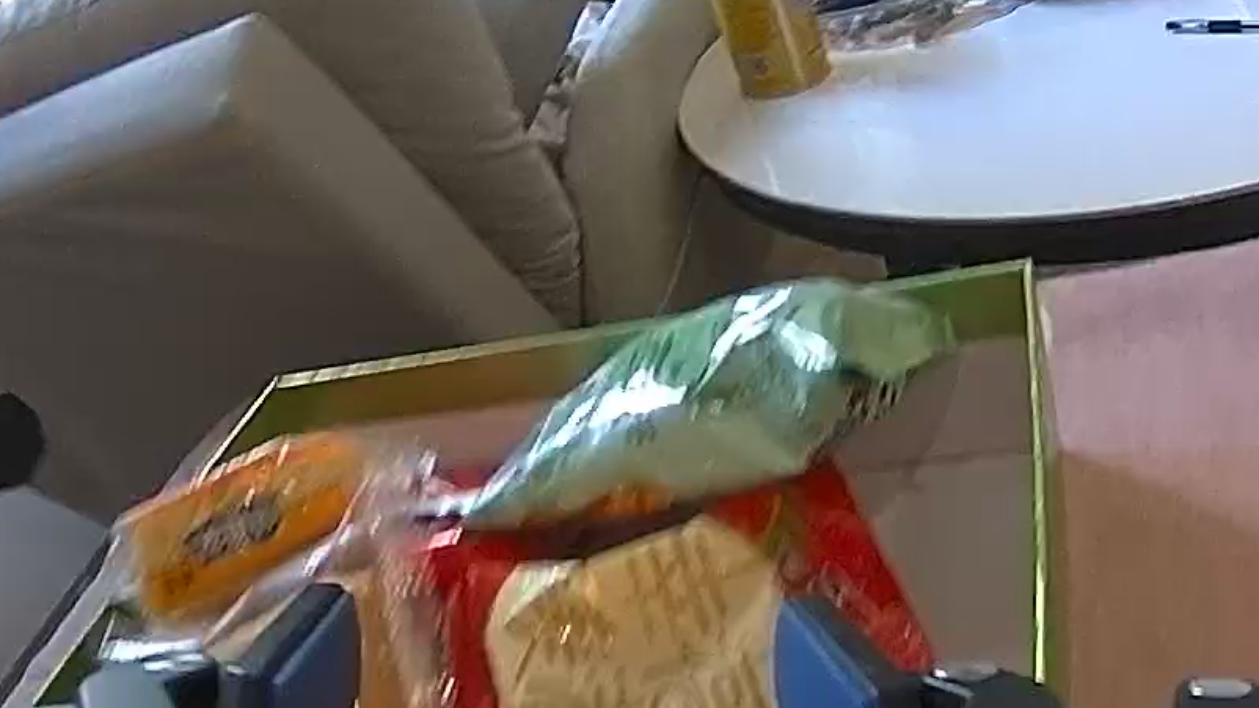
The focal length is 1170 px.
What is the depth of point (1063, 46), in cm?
85.1
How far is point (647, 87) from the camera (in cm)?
96.0
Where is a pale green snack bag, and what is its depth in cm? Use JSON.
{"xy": [724, 397], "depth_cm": 29.0}
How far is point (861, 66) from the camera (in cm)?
96.0
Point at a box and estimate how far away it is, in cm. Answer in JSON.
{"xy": [950, 476], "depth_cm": 35.4}
